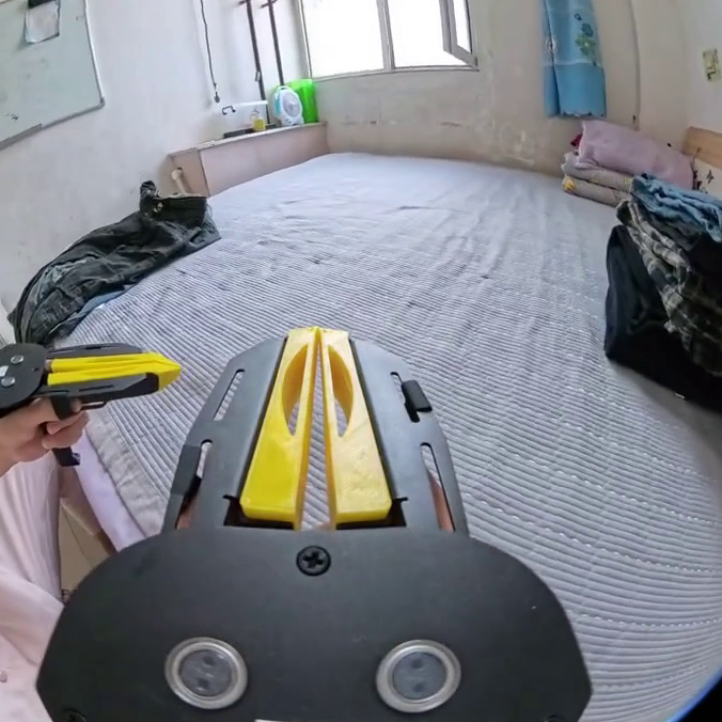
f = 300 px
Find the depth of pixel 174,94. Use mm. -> Around 1071 mm.
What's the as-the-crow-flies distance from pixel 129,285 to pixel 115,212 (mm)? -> 1091 mm
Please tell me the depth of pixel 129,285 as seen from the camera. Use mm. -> That's 598 mm.
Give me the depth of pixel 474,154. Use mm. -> The camera is 1539 mm from pixel 474,154.
